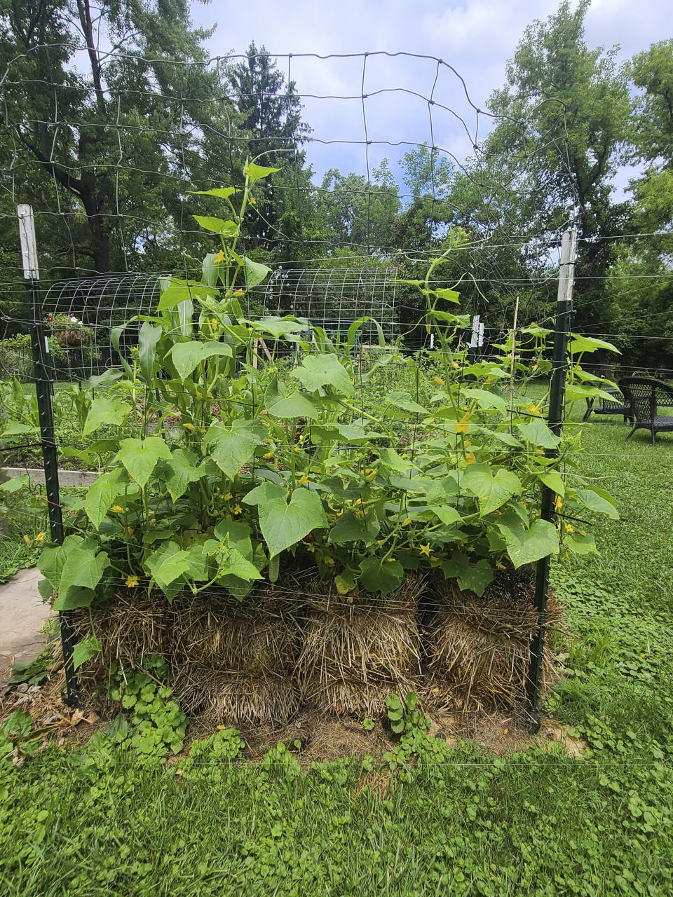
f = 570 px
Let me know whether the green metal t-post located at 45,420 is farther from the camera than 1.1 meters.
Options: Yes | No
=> Yes
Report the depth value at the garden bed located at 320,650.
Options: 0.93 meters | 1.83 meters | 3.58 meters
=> 1.83 meters
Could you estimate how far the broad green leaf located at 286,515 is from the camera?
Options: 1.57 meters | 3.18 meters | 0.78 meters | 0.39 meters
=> 1.57 meters
